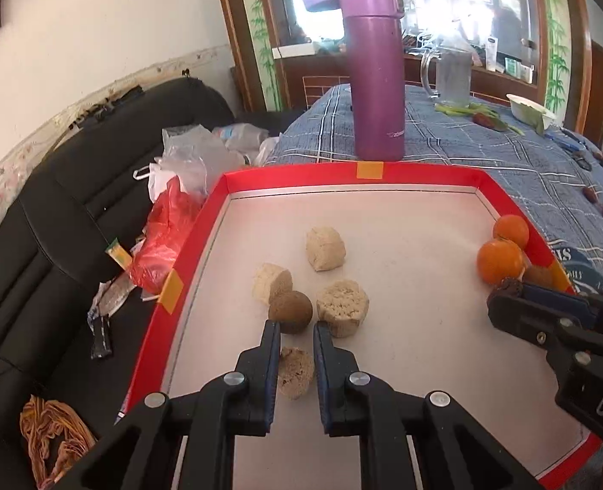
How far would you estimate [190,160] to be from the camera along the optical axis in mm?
607

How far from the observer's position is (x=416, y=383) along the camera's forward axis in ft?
0.358

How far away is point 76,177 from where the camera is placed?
60.7cm

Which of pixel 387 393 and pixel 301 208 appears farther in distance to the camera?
pixel 301 208

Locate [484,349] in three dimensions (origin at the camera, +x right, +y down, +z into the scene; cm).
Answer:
(10.5, 5.8, 11.5)

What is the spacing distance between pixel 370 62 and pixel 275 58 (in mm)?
1082

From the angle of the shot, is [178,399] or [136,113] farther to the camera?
[136,113]

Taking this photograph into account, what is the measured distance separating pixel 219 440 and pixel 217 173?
681 millimetres

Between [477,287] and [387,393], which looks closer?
[387,393]

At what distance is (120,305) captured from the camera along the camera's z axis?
594mm

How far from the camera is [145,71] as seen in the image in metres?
0.902

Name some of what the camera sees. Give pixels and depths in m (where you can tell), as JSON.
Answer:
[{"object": "brown round fruit", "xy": [291, 311], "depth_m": 0.124}, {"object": "black sofa", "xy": [42, 236]}, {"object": "pale tan chunk", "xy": [296, 371], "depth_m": 0.110}]

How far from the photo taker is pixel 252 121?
3.842 feet

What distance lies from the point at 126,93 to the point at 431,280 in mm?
1280

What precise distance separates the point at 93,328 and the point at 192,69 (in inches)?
53.31

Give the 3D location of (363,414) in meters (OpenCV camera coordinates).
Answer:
(0.018, 0.049, 0.064)

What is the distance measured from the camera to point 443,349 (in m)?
0.120

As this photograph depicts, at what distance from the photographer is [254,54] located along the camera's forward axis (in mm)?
1194
